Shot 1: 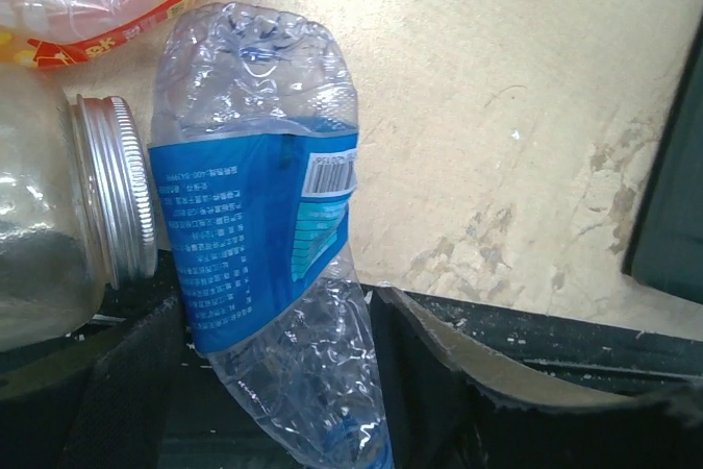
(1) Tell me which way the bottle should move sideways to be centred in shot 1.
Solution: right
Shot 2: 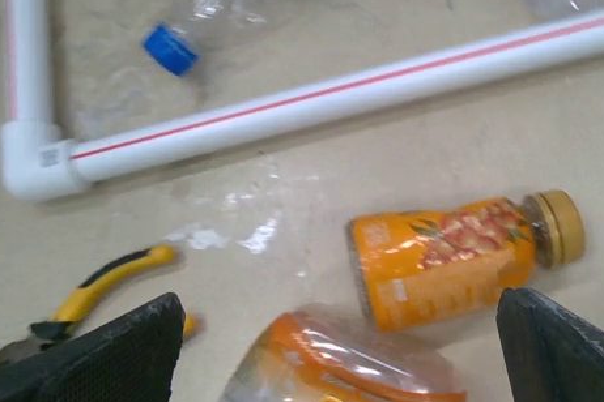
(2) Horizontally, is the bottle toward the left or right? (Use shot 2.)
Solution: right
